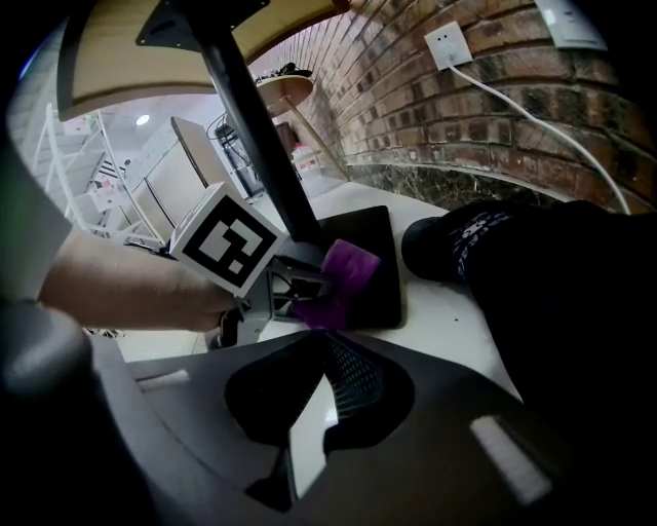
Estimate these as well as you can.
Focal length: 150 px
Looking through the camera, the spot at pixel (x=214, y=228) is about 93 millimetres away.
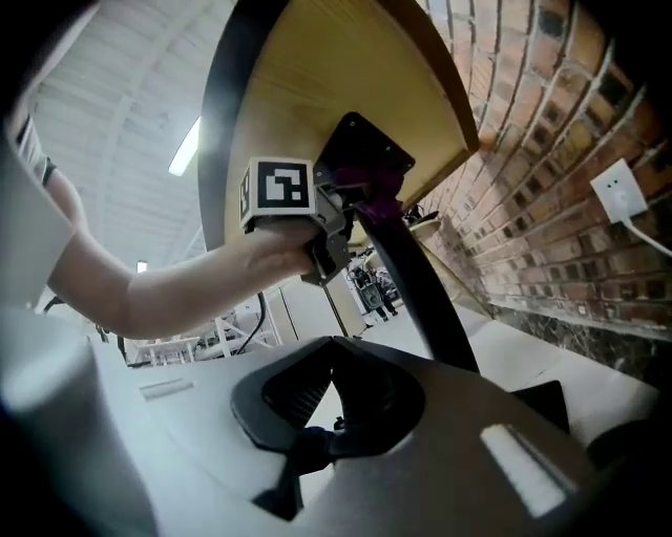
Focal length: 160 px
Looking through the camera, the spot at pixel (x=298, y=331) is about 2603 millimetres away.
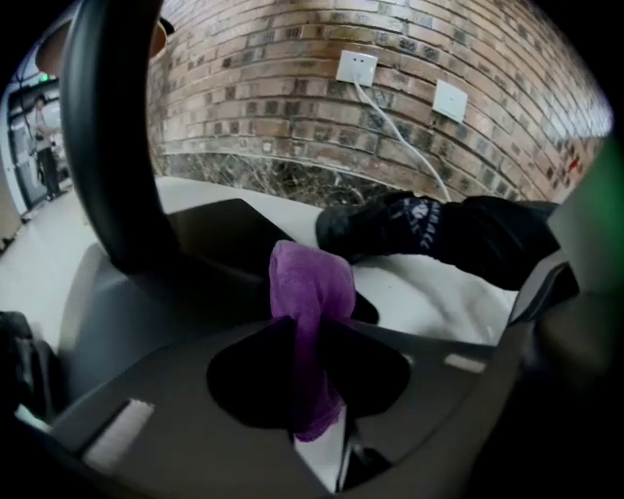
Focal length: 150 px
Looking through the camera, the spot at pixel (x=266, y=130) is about 363 millimetres away.
